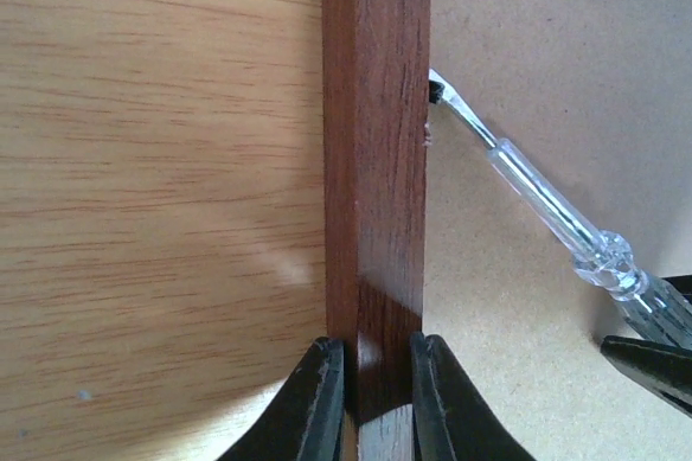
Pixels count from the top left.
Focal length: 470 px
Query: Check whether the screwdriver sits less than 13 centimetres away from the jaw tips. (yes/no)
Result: yes
